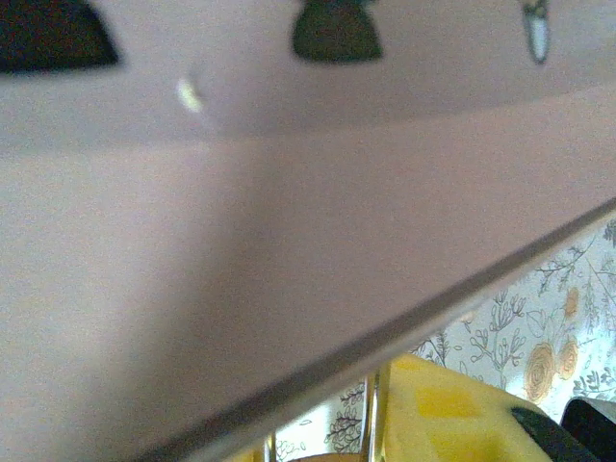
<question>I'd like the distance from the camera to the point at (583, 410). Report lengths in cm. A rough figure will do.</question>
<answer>12 cm</answer>
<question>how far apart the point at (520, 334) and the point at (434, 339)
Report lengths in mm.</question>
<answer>77 mm</answer>
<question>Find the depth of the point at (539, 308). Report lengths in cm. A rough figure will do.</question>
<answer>22 cm</answer>
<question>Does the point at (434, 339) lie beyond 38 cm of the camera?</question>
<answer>no</answer>
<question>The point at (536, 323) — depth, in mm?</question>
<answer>218 mm</answer>
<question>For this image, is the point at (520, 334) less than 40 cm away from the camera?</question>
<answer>yes</answer>
